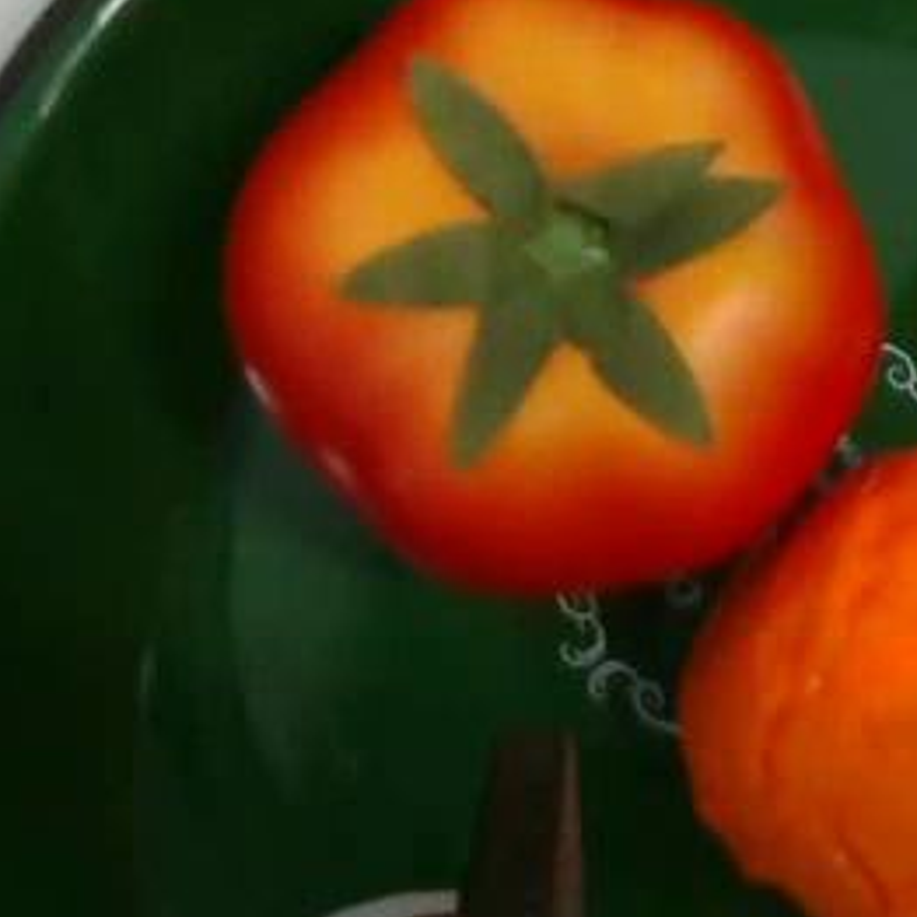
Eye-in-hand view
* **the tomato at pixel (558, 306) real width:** 6.9cm
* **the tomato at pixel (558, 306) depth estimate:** 22.6cm
